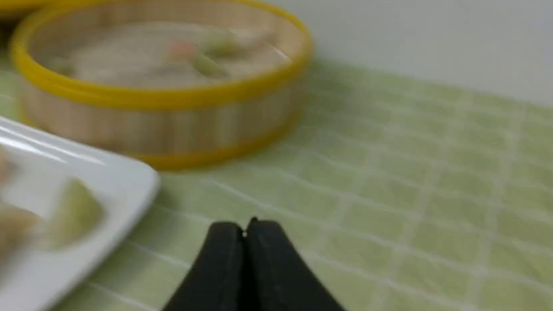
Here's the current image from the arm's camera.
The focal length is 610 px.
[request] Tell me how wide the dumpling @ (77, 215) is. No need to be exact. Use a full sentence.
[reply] A gripper closing on the dumpling @ (77, 215) needs an opening of about 1in.
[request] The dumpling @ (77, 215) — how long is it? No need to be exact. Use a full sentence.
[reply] At its longest, the dumpling @ (77, 215) measures roughly 2in.
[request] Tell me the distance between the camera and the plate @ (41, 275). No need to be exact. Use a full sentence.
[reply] From the lens, the plate @ (41, 275) is about 14in away.
